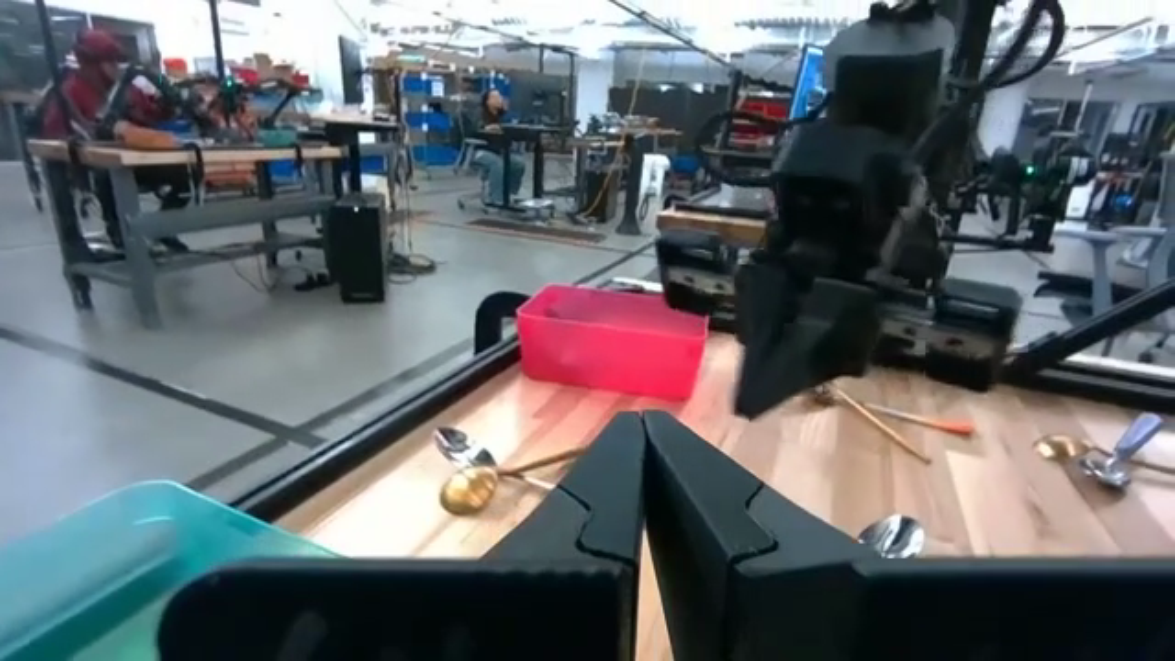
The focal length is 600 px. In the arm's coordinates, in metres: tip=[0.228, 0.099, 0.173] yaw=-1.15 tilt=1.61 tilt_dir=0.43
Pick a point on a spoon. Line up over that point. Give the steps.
Spoon: at (895, 535)
Where the gripper would land: below the picture
Gap right in the picture ~ 0.190 m
Gap up in the picture ~ 0.219 m
Picture right, in the arm's axes = (cos(yaw), sin(yaw)) = (cos(-1.15), sin(-1.15)) = (0.408, -0.913)
Picture up, in the arm's axes = (-sin(yaw), cos(yaw)) = (0.913, 0.408)
Move = gap right * picture right + gap up * picture up = 0.190 * (0.408, -0.913) + 0.219 * (0.913, 0.408) = (0.277, -0.084) m
Goal = tip + move = (0.228, 0.099) + (0.277, -0.084) = (0.505, 0.015) m
Distance to move = sqrt(0.277**2 + (-0.084)**2) = 0.289 m
Lined up to begin with (within 0.02 m)? 0.289 >= 0.02, so no
